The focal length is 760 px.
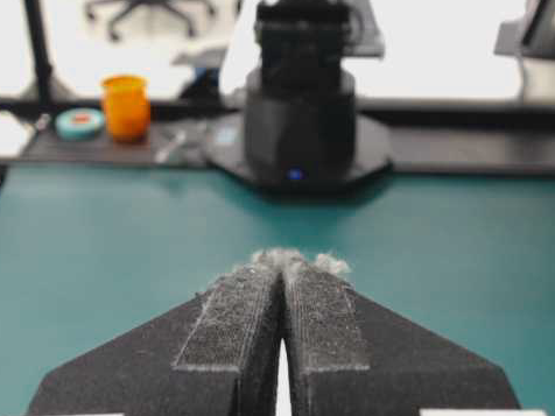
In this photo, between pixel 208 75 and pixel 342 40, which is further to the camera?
pixel 208 75

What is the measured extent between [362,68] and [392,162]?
1.194ft

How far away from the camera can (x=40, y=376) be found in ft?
1.788

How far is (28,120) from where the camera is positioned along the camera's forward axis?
0.953m

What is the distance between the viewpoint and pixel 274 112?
744 mm

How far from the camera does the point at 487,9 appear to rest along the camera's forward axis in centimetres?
146.4

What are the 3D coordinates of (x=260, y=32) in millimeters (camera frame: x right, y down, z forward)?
(-15, -162, 708)

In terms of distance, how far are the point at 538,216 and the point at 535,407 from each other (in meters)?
0.279

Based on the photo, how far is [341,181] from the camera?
2.491 ft

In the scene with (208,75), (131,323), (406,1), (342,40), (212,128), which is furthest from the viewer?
(406,1)

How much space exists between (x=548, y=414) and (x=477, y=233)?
0.238m

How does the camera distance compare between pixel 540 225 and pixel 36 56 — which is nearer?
pixel 540 225

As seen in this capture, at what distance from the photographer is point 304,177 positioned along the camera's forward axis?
762 mm

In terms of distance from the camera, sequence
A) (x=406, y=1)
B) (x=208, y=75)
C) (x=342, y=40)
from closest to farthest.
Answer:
(x=342, y=40) < (x=208, y=75) < (x=406, y=1)

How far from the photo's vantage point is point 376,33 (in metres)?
1.313

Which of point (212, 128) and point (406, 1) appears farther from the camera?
point (406, 1)

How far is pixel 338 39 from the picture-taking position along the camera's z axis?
708mm

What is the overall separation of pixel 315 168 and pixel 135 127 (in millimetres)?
243

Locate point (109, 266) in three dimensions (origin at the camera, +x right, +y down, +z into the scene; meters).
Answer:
(-0.148, 0.051, 0.668)

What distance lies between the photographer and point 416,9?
4.758ft

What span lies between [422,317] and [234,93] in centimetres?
47.2

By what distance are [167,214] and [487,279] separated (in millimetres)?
310

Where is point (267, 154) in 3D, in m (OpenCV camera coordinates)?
(-0.010, -0.054, 0.771)
